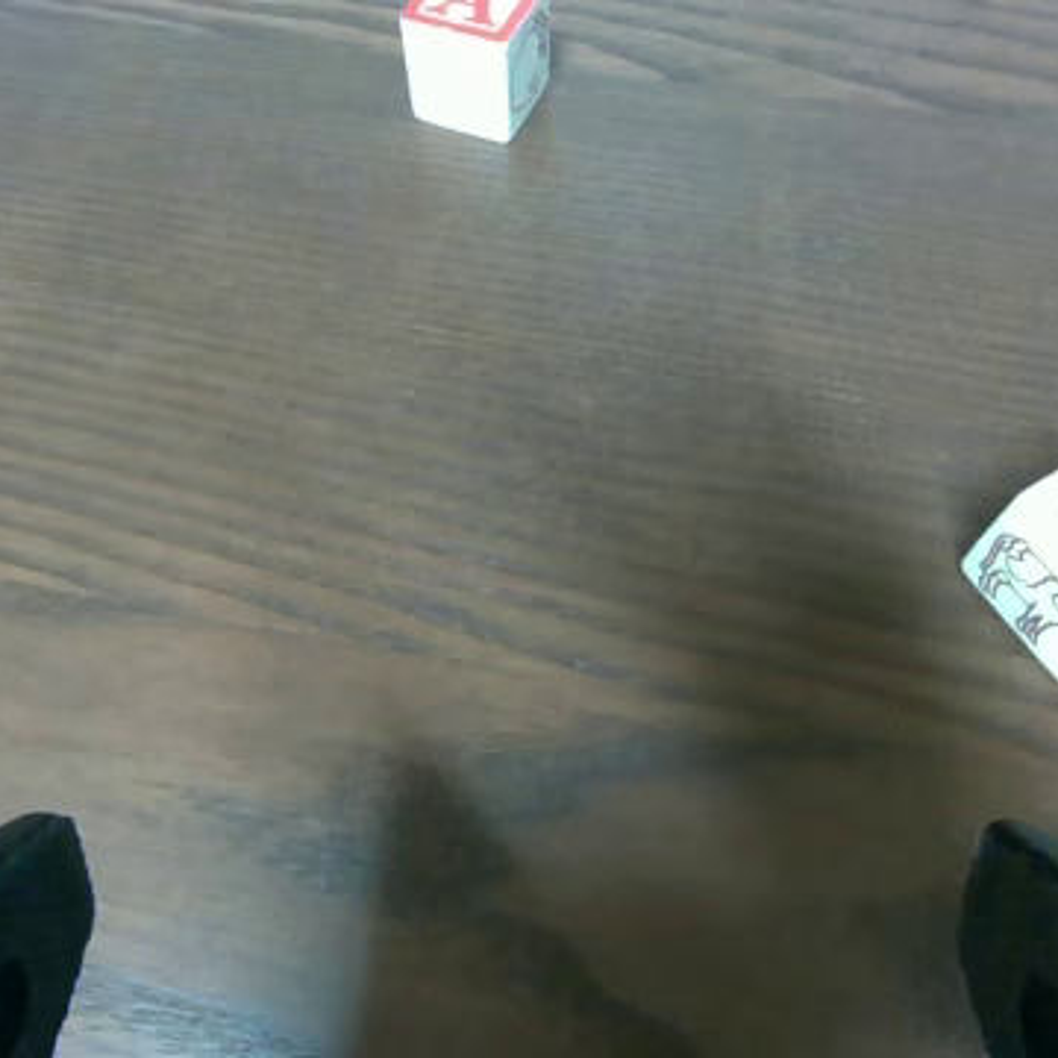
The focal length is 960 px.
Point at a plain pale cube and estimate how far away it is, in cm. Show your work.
Position in the image: (459, 104)
Endpoints: (407, 72), (548, 72)
Span in the image = 548 − 407 = 141 px
True span ≈ 3.8 cm
Depth = focal length × true span ÷ span in the image = 960 × 3.8 ÷ 141 = 25.9 cm
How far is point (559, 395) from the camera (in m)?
0.220
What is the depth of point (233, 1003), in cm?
16.4
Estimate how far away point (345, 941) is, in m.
0.168
